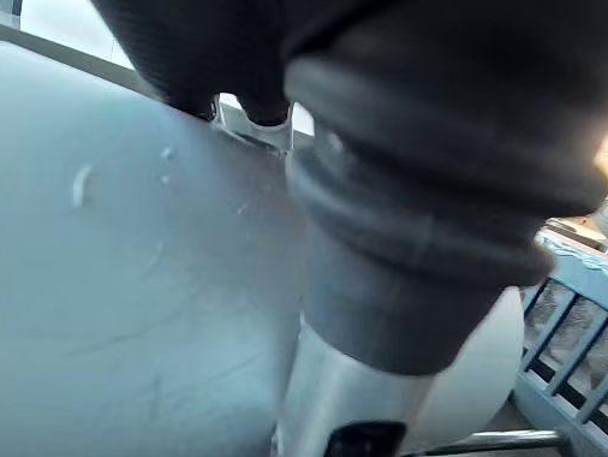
How much distance separates the camera from point <222, 401>?
[A] 28.4 centimetres
[B] 13.8 centimetres
[C] 6.7 centimetres
Answer: [C] 6.7 centimetres
How far into the scene is point <49, 89>, counting from the camera?
[A] 6.6 centimetres
[B] 13.2 centimetres
[C] 26.7 centimetres
Answer: [A] 6.6 centimetres
Tell me how much more distant point <500, 324> is than the cup at <95, 298>.
[A] 5.1 centimetres
[B] 10.5 centimetres
[C] 2.5 centimetres
[D] 1.2 centimetres
Answer: [A] 5.1 centimetres
